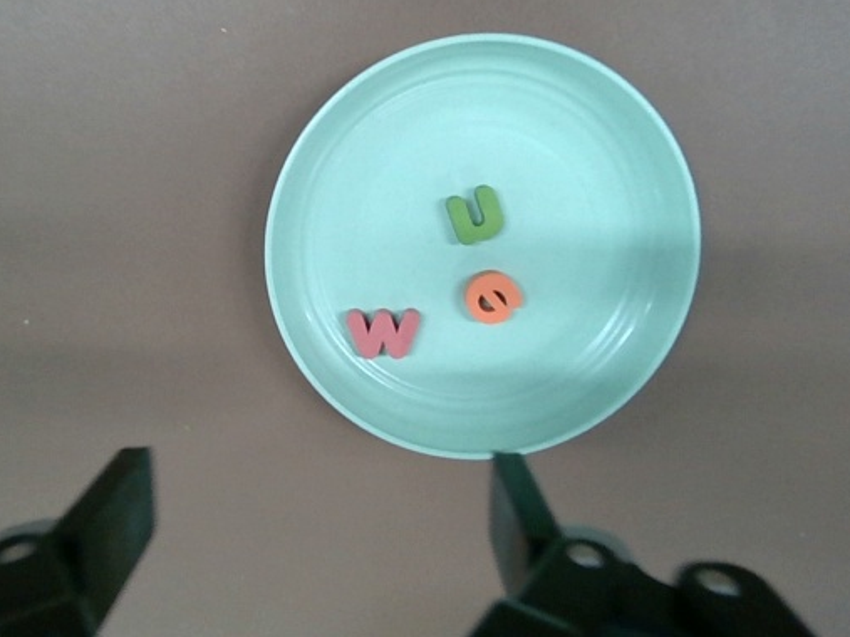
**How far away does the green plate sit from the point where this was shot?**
302 millimetres

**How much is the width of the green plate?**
198 millimetres

